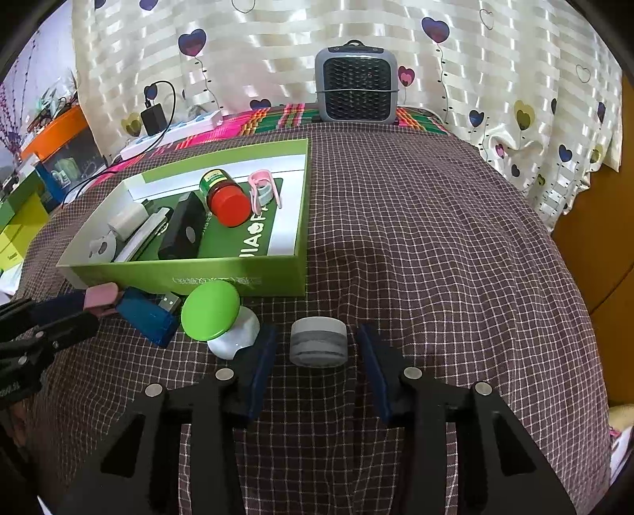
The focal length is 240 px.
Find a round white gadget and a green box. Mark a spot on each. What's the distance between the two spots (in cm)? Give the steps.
Round white gadget: pixel (317, 338), depth: about 10.2 cm
Green box: pixel (258, 270), depth: about 12.1 cm
Offset across the image: about 4.2 cm
Depth offset = 12.1 - 10.2 = 1.9 cm
Total distance = sqrt(offset across the image^2 + depth offset^2) = sqrt(4.2^2 + 1.9^2) = 4.6 cm
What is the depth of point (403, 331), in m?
0.12
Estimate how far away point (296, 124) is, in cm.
34.7
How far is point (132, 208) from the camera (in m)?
0.19
